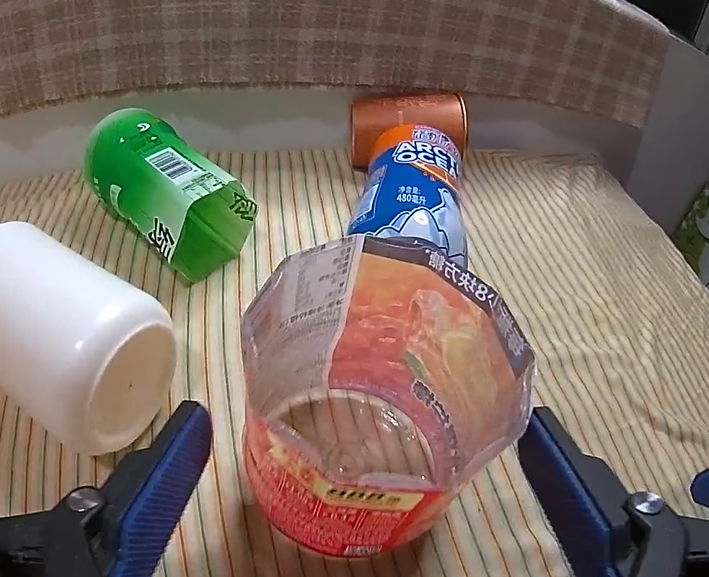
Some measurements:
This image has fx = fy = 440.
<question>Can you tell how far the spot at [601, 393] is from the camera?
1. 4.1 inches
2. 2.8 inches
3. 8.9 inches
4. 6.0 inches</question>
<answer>3.</answer>
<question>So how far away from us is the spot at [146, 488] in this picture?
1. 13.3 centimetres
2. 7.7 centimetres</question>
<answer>2.</answer>
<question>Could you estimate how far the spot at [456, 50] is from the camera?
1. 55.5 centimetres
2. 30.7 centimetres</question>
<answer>2.</answer>
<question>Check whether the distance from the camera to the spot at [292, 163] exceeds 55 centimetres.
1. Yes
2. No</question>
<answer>2.</answer>
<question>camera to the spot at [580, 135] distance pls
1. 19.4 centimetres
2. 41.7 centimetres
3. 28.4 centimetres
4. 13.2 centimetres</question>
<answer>2.</answer>
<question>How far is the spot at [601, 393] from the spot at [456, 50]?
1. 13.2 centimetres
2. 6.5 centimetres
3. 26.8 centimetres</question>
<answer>3.</answer>
